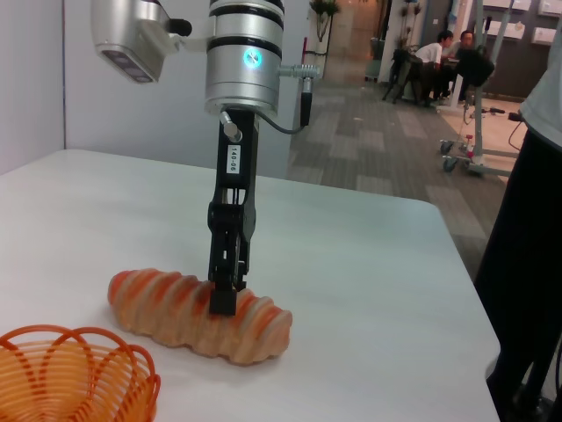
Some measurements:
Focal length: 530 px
| camera depth of the surface at [305, 400] (inches) | 13.8 |
| camera-to-surface at [175, 69] distance (inches) | 32.1 |
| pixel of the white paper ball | Not in this picture. |
| the bread at pixel [198, 315] z distance from camera (inches) | 14.9 |
